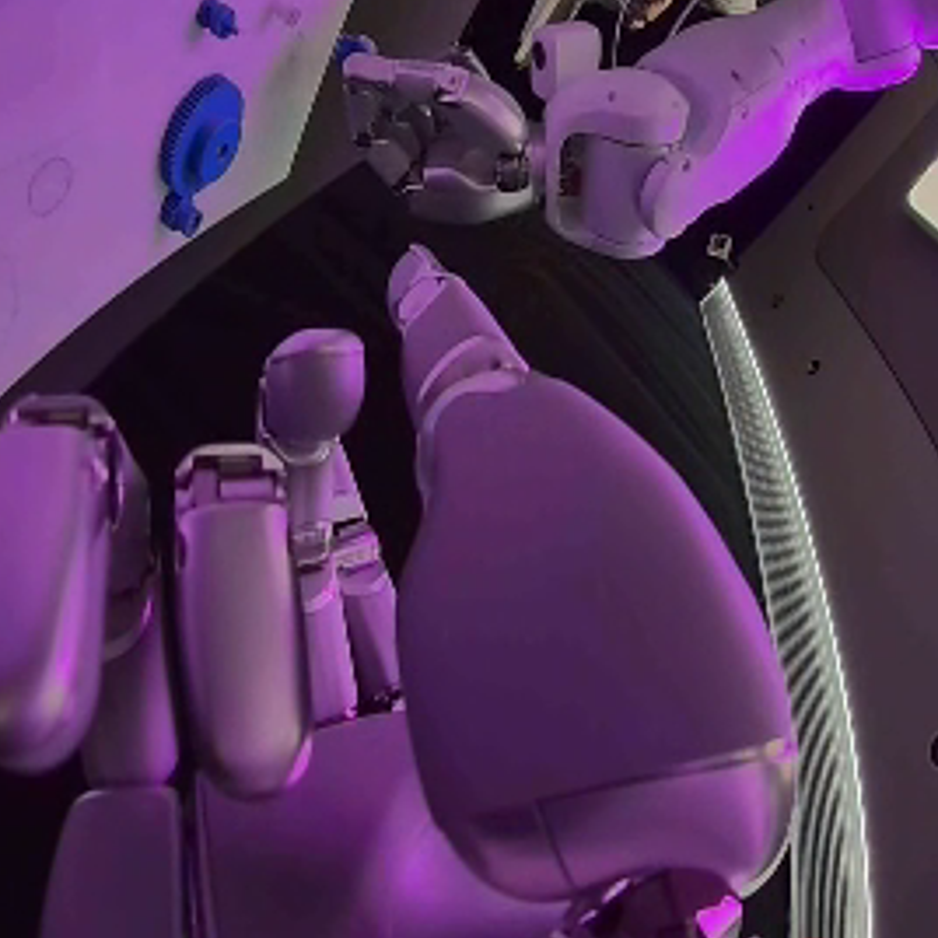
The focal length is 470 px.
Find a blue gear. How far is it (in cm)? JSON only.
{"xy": [204, 134], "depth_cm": 22.1}
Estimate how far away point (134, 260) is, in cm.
24.7
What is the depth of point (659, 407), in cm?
158.3
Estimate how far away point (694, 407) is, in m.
1.780
